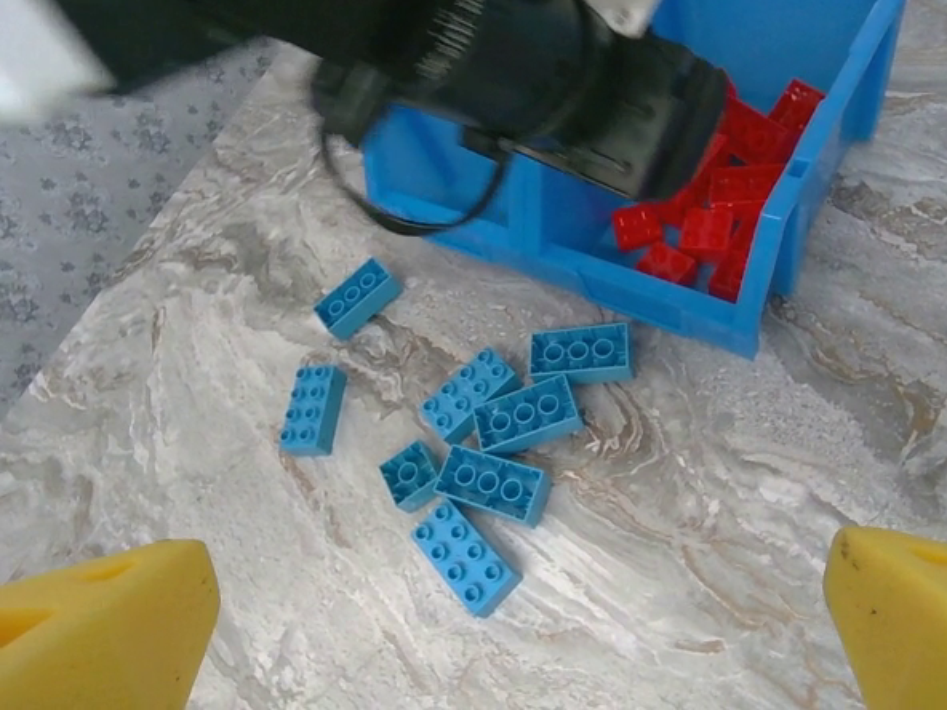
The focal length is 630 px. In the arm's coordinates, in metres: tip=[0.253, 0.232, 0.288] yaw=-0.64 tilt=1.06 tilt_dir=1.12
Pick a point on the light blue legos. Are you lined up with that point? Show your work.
Light blue legos: pixel (480, 461)
Going straight down, the gripper lands at: (701, 685)
Offset right in the picture ≈ -0.112 m
Offset up in the picture ≈ 0.126 m
Picture right, in the arm's axes = (cos(yaw), sin(yaw)) = (cos(-0.64), sin(-0.64)) = (0.802, -0.597)
Picture up, in the arm's axes = (-sin(yaw), cos(yaw)) = (0.597, 0.802)
Move = offset right × picture right + offset up × picture up = -0.112 × (0.802, -0.597) + 0.126 × (0.597, 0.802) = (-0.015, 0.168) m
Target = tip + move = (0.253, 0.232) + (-0.015, 0.168) = (0.238, 0.400) m
Distance to move = √((-0.015)² + 0.168²) = 0.169 m
Lined up (within 0.02 m)? 0.169 ≥ 0.02, so no
